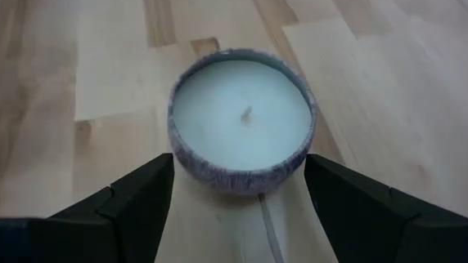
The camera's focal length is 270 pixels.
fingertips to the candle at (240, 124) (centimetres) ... 1.8
